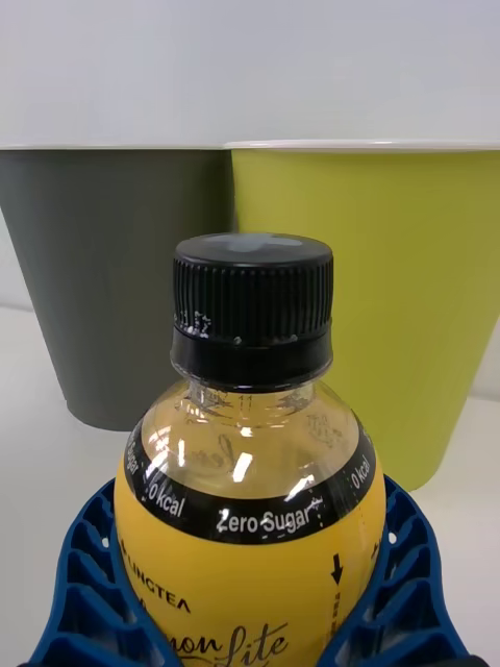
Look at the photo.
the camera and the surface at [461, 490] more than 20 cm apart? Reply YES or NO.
YES
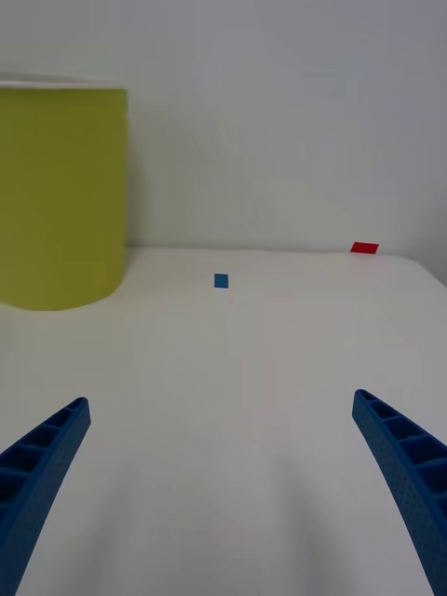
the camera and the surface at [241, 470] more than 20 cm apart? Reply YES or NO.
YES
